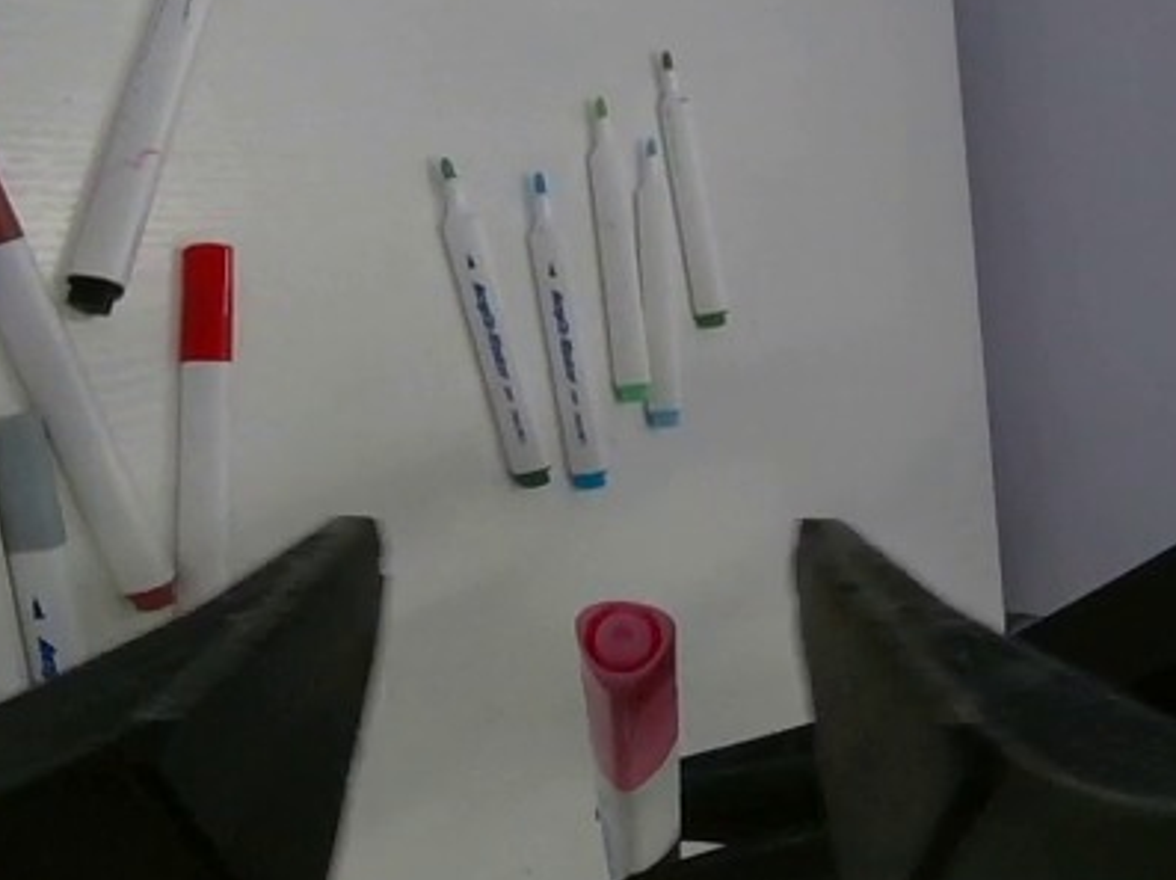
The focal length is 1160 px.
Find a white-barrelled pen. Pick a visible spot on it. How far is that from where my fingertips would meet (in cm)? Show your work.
Where the fingertips would meet: at (585, 534), depth ≈ 14.9 cm
White-barrelled pen: at (579, 407), depth ≈ 40.3 cm
Forward = object depth − fingertip depth = 40.3 − 14.9 = 25.4 cm
Right of the fingertips ≈ -1.2 cm
Down from the fingertips ≈ -1.6 cm
Distance = √(forward² + right² + down²) = √(25.4² + (-1.2)² + (-1.6)²) = 25.5 cm
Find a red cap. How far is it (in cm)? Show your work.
Pixel: (626, 641)
Edges: (584, 698), (676, 693)
Span in pixels = √((676 − 584)² + (698 − 693)²) = 92 px
Physical span ≈ 1.2 cm
Depth = focal length × physical span / span in pixels = 1160 × 1.2 / 92 = 15.1 cm
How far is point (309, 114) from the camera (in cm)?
32.3
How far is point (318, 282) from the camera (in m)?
0.325
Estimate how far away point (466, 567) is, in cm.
36.9
